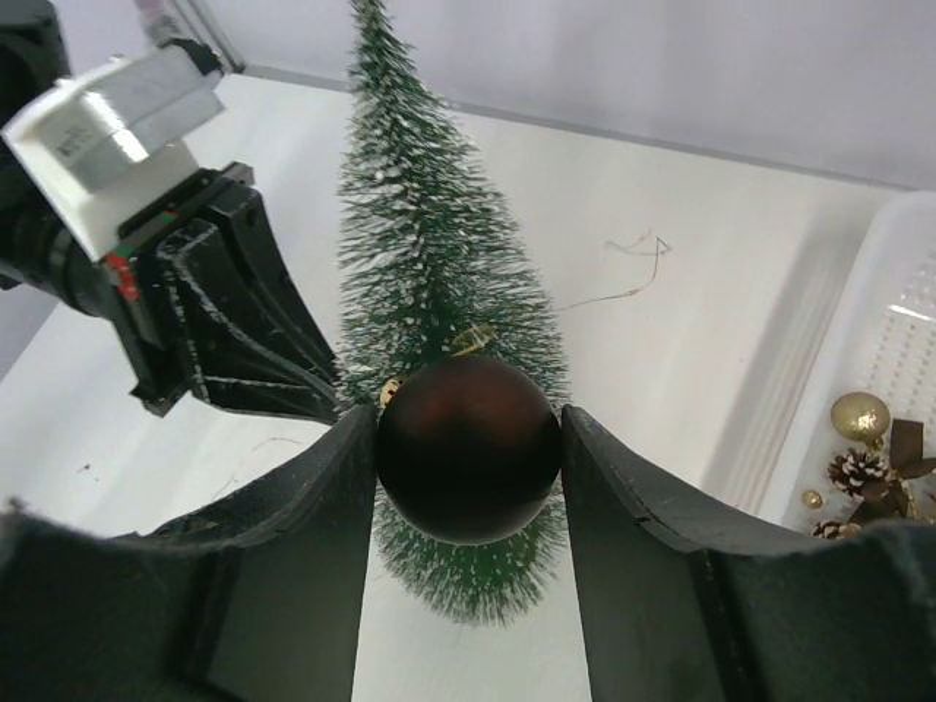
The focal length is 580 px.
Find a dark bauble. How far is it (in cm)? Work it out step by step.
Pixel: (468, 448)
Edge pixels: (402, 383), (534, 515)
Size in the image = √((534 − 402)² + (515 − 383)²) = 187 px
Real size ≈ 4.5 cm
Distance from the camera = focal length × real size ÷ size in the image = 580 × 4.5 ÷ 187 = 14.0 cm
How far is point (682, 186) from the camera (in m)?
0.580
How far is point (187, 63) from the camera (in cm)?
19.4
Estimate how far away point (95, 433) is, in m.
0.607
